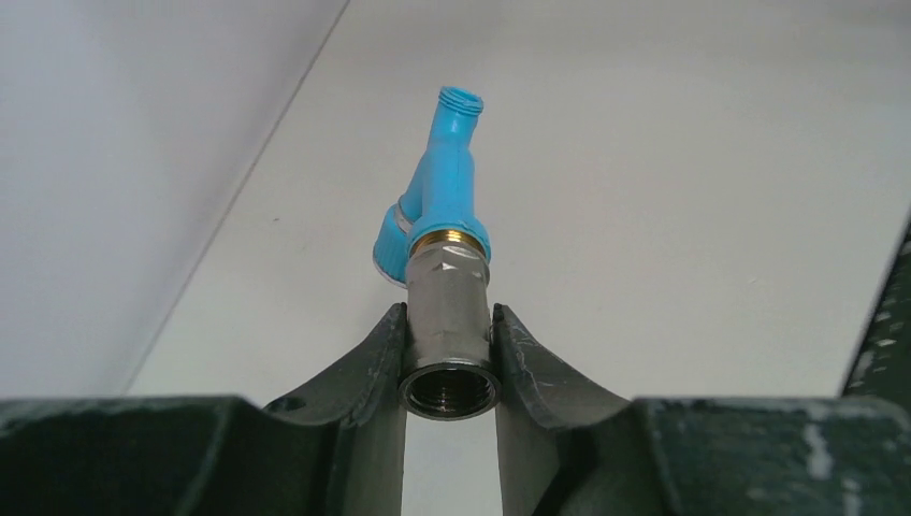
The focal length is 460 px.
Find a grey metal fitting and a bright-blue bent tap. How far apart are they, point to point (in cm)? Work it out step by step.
Grey metal fitting: at (450, 384), depth ≈ 12.1 cm
Bright-blue bent tap: at (434, 206), depth ≈ 15.2 cm
Gap across the image ≈ 5.0 cm
Depth gap = 15.2 - 12.1 = 3.1 cm
Total distance = sqrt(gap across the image^2 + depth gap^2) = sqrt(5.0^2 + 3.1^2) = 5.9 cm
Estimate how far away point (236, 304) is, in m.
0.60
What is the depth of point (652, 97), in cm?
43.6
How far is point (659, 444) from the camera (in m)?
0.04
